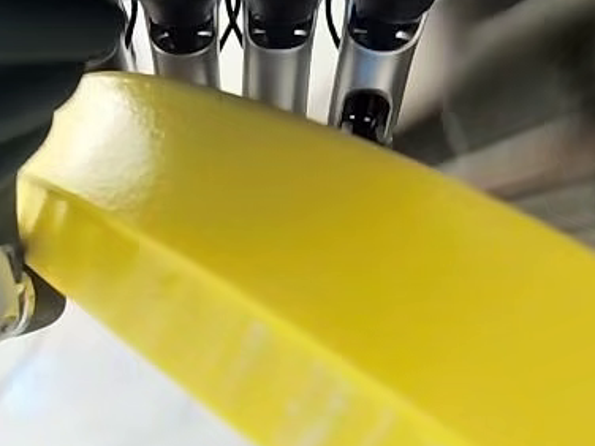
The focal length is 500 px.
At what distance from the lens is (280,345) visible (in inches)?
2.97

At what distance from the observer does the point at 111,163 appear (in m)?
0.086

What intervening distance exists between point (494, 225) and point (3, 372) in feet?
1.600

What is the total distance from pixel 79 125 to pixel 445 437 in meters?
0.079

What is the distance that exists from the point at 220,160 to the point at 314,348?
35mm

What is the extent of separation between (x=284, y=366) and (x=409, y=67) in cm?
7.9

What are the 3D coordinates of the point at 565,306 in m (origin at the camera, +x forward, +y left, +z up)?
(0.072, -0.035, -0.011)

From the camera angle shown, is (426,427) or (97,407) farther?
(97,407)

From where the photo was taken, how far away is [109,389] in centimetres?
46.6

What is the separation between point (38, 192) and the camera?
0.084m

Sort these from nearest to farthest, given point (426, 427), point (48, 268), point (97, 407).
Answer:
point (426, 427) < point (48, 268) < point (97, 407)

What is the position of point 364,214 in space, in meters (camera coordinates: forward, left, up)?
(0.080, -0.010, 0.001)

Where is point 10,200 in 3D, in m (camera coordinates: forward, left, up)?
(0.069, 0.043, 0.003)

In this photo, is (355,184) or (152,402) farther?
(152,402)

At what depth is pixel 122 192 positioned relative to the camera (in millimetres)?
83

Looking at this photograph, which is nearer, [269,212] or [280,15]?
[269,212]

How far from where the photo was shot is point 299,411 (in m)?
0.078

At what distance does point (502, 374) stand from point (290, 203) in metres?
0.037

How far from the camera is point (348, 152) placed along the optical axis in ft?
0.279

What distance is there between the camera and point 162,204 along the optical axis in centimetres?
8.2

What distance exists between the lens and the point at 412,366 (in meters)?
0.071

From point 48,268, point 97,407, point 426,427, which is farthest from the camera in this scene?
point 97,407
